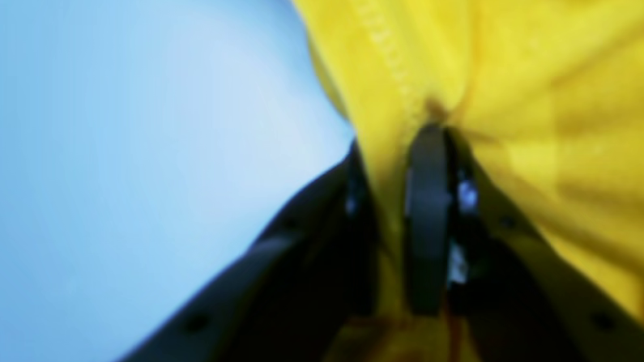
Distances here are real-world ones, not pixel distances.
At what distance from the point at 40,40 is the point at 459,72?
0.375ft

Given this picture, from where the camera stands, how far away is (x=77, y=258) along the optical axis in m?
0.155

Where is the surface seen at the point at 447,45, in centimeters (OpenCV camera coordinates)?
(3.0, -3.3, 10.1)

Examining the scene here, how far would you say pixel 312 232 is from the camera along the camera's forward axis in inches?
3.19

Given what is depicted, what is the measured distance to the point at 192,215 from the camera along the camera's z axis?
137 mm

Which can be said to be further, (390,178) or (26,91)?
(26,91)

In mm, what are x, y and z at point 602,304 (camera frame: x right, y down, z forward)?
(40, 18, 58)

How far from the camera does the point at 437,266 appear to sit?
88 millimetres

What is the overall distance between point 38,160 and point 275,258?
107mm

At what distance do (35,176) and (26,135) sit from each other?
1.2 centimetres

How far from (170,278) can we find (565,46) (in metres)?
0.131

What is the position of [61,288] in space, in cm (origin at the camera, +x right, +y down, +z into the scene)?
(-8.2, 3.5, 16.1)

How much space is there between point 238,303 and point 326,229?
0.91 inches

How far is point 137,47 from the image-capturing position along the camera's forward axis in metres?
0.127

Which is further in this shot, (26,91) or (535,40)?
(26,91)

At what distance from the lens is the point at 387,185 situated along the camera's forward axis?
0.324 ft

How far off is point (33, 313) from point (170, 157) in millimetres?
82

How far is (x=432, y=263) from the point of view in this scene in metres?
0.088

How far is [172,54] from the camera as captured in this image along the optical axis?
12.4 cm

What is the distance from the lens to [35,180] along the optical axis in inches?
5.92

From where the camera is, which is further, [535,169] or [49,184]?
[49,184]
